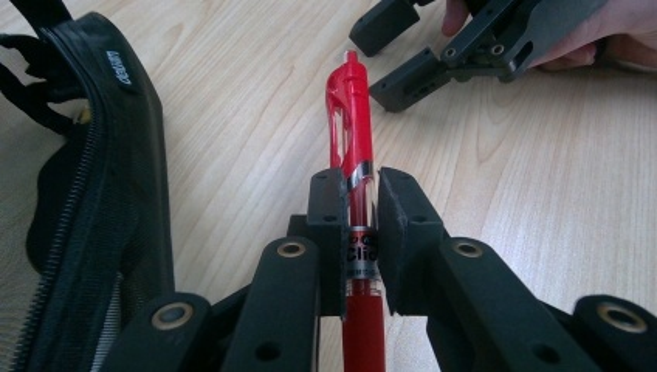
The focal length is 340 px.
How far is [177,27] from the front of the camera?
24.1 centimetres

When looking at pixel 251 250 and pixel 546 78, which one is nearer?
pixel 251 250

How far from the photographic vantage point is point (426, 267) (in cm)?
7.7

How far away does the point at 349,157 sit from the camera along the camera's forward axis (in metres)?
0.11

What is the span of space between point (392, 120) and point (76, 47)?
0.15 metres

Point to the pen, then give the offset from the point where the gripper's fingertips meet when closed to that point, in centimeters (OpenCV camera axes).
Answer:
[352, 140], offset (-0.2, -2.2, -0.6)

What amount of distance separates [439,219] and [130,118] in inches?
4.13

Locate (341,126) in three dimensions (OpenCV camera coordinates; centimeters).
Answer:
(0.4, -2.0, 11.3)

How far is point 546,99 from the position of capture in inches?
8.21

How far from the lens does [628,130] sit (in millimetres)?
196

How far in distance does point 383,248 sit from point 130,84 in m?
0.11

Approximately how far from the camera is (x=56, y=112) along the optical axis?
182 mm

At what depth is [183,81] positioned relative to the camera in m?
0.21

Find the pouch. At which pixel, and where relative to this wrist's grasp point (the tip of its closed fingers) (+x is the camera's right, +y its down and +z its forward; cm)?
(93, 192), offset (-7.0, -0.6, -2.8)

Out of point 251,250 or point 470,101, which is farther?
point 470,101

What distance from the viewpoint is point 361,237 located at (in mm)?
97

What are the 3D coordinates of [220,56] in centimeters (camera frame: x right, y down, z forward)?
(-7.2, -8.7, 22.5)

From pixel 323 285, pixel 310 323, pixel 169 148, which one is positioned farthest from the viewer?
pixel 169 148

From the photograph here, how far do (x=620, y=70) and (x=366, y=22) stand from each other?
0.568 feet
